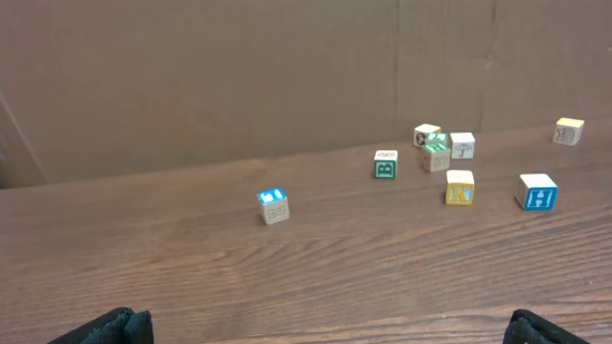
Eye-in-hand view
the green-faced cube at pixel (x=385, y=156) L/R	Right.
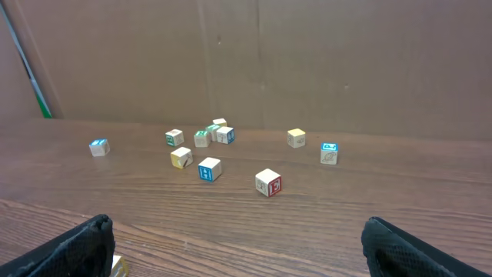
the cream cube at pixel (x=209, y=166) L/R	Left.
